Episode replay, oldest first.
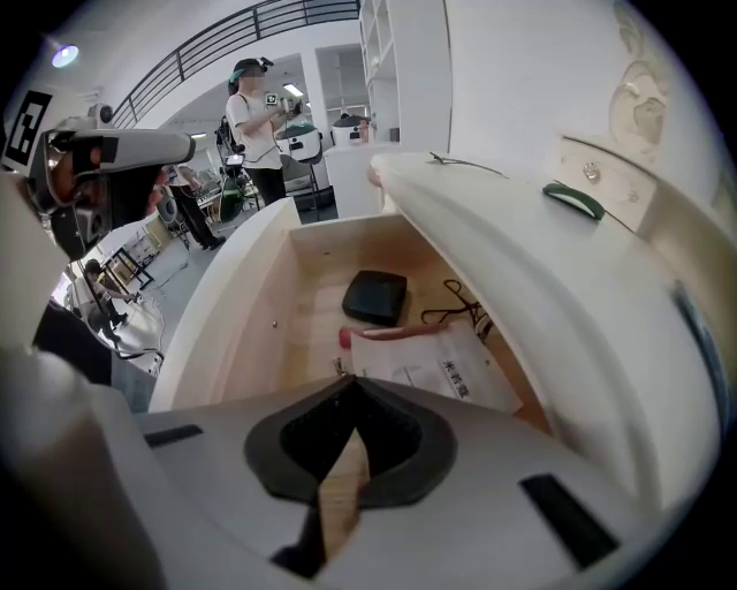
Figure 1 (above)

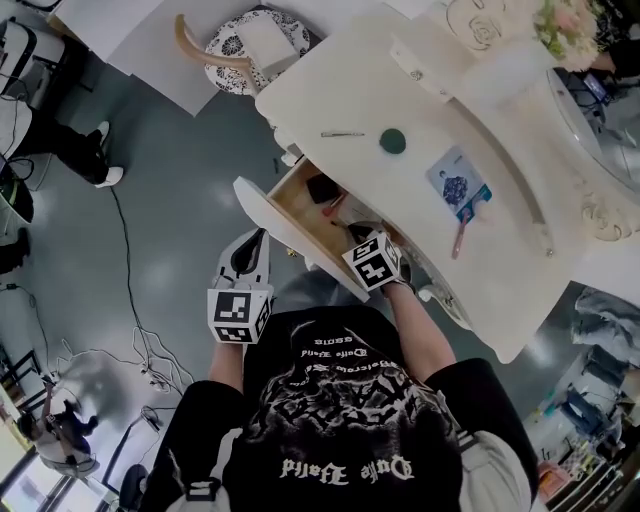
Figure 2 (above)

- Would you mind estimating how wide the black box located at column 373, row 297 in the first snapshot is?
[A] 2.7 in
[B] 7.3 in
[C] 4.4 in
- A
